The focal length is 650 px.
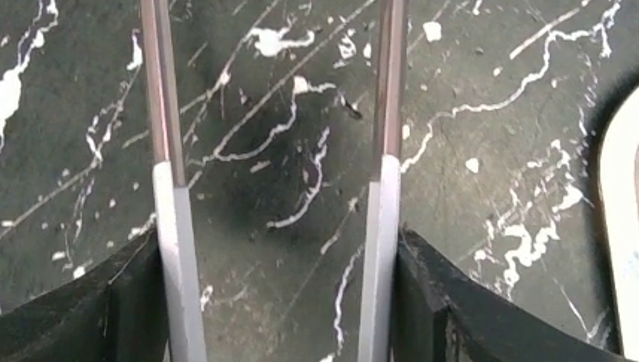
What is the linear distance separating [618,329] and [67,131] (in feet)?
0.67

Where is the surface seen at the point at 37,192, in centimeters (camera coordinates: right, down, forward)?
(-10.0, 0.4, 22.9)

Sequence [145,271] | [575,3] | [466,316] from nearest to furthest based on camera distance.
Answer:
[466,316], [145,271], [575,3]

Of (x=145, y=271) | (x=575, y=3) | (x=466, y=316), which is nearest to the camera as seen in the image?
(x=466, y=316)

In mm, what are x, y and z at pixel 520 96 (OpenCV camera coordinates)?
(70, -30, 225)

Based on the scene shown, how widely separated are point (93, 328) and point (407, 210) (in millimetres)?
149

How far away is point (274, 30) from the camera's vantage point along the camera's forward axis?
22.2 centimetres

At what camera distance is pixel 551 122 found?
226 mm

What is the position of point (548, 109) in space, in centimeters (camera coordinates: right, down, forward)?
(8.0, -2.5, 22.5)

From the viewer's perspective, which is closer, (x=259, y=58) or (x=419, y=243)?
(x=419, y=243)

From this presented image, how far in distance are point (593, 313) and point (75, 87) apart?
0.20 m

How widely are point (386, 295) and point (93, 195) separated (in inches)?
5.39

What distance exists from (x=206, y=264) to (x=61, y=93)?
0.259 ft

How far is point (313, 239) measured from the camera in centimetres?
23.0

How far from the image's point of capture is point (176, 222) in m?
0.12

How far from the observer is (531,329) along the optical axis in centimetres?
8.7

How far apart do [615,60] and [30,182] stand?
210 mm

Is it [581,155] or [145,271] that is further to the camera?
[581,155]

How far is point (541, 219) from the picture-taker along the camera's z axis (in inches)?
9.04

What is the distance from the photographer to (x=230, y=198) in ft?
0.75

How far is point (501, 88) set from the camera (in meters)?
0.22

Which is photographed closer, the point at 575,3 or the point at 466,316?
the point at 466,316

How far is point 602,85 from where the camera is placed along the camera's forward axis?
224 mm
